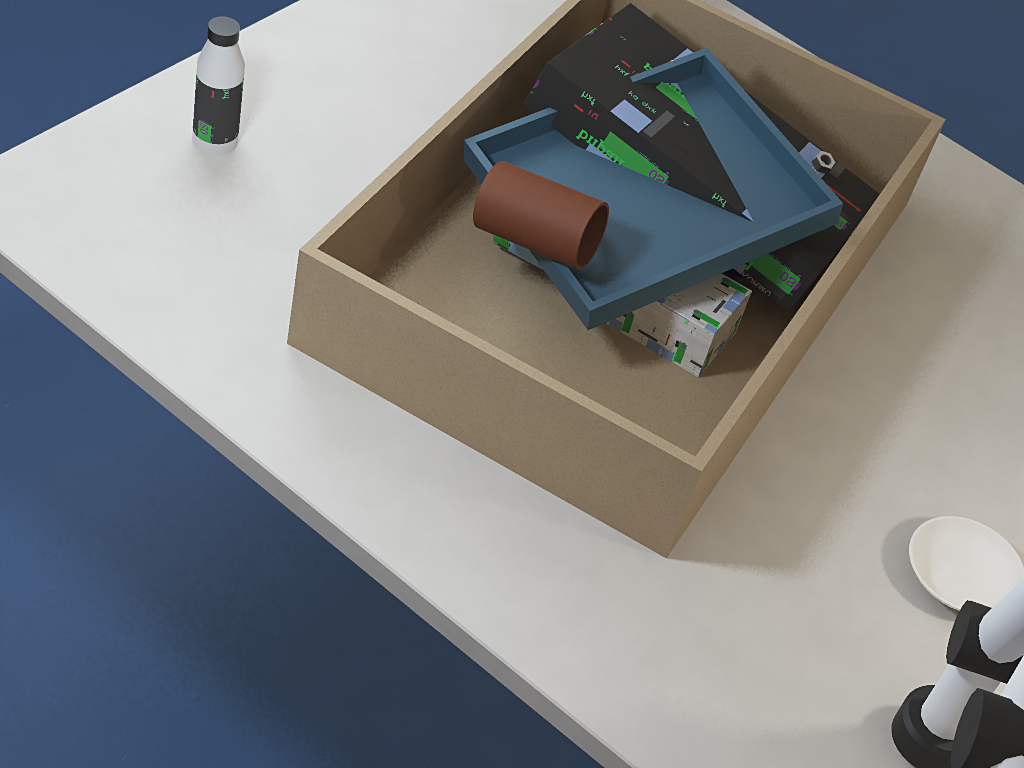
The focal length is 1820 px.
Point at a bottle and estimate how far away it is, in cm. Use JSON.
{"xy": [219, 89], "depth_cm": 176.3}
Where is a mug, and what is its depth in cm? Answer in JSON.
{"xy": [540, 215], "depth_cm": 163.4}
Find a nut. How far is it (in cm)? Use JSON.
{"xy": [825, 159], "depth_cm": 186.0}
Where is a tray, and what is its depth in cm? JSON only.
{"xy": [660, 217], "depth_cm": 173.7}
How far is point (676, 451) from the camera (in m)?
1.504
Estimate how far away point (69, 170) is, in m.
1.772
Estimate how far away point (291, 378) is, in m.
1.643
